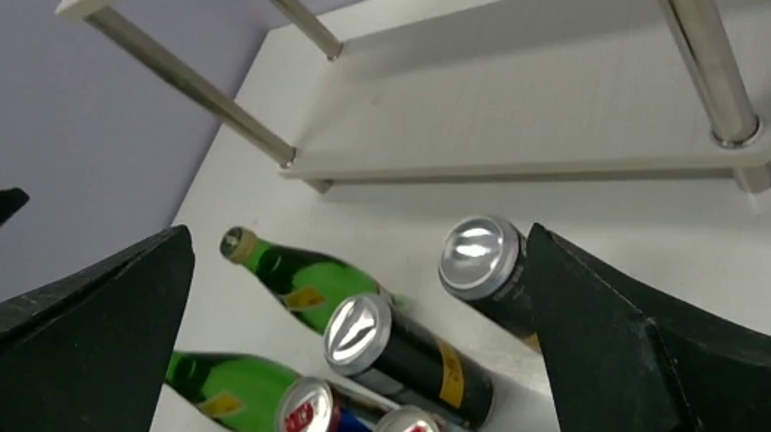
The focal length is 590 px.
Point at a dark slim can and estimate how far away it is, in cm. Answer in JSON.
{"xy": [376, 348], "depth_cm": 36.1}
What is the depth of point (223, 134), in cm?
97.5
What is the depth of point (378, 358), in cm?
35.9
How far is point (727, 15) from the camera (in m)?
0.420
